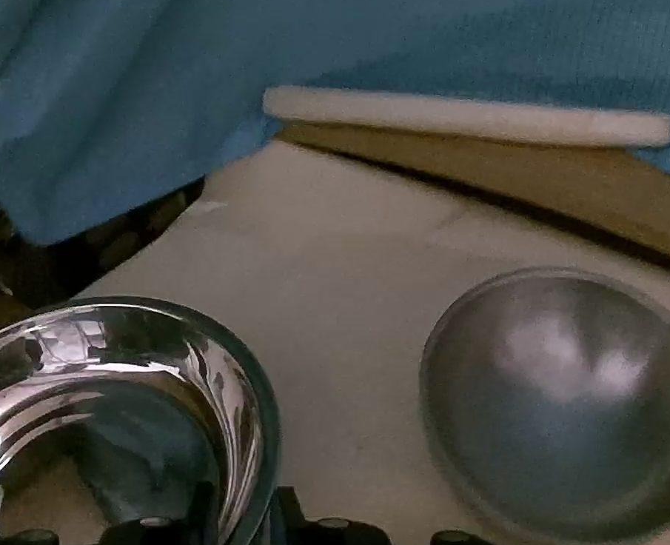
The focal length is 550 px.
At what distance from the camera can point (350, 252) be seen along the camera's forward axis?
317 millimetres

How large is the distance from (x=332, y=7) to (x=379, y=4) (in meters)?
0.028

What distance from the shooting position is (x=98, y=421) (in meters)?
0.180

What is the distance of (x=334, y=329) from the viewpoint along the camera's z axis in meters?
0.276

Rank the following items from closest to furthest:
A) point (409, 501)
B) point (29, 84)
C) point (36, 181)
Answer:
point (409, 501) → point (29, 84) → point (36, 181)

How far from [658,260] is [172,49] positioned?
300mm

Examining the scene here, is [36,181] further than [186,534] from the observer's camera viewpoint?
Yes

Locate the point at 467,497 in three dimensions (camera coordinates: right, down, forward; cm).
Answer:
(4.8, 7.6, 17.6)

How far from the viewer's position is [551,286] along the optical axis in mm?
229

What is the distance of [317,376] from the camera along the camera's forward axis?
0.837ft

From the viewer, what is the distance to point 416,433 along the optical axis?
227 mm

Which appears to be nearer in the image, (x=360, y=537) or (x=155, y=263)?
(x=360, y=537)

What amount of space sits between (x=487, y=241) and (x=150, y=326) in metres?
0.199

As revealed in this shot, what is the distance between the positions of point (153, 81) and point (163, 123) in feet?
0.099

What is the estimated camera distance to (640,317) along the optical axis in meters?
0.209

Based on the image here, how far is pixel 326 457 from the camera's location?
0.222m

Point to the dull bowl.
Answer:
[571,407]

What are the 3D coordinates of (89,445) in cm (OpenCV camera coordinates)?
(-8.8, 6.1, 17.5)
